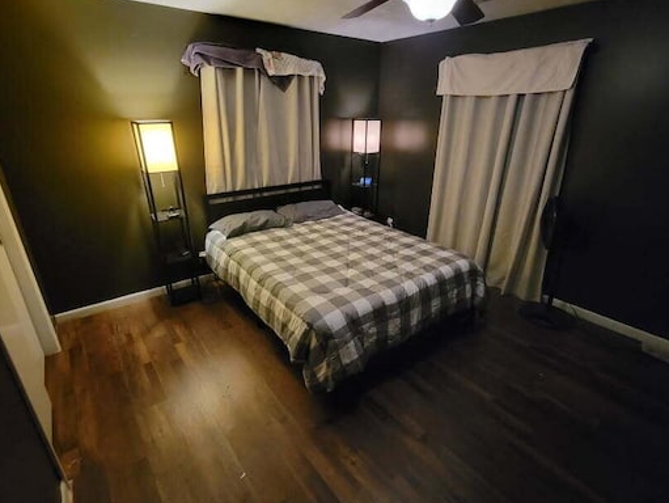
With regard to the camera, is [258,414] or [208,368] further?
[208,368]

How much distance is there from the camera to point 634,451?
1.75 meters

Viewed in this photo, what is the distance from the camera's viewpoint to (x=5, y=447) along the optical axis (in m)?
1.09

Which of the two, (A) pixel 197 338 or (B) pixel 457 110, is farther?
(B) pixel 457 110

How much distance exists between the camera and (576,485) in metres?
1.60

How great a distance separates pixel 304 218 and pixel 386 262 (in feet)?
4.18

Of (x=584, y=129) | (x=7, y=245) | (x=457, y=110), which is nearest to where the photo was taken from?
(x=7, y=245)

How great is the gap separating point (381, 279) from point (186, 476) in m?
1.51

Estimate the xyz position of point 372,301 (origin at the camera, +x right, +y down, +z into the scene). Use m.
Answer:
(0.23, 0.30, 2.04)

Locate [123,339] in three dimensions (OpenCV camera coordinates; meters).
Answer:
(-1.62, 0.67, 2.59)

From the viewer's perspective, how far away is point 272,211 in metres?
3.42

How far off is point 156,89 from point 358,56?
2.26 m

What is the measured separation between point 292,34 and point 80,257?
2840 millimetres

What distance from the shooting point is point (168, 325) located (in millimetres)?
2785

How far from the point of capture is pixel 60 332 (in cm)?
268

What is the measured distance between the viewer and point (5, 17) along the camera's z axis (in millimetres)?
2175

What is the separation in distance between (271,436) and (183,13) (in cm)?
323

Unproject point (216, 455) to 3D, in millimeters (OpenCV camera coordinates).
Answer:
(-606, 1045, 1744)

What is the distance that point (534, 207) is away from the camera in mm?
2929

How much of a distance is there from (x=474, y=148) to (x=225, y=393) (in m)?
3.11

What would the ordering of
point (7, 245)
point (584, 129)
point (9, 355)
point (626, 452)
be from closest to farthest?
point (9, 355) < point (626, 452) < point (7, 245) < point (584, 129)

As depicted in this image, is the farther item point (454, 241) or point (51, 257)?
point (454, 241)

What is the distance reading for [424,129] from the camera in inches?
150
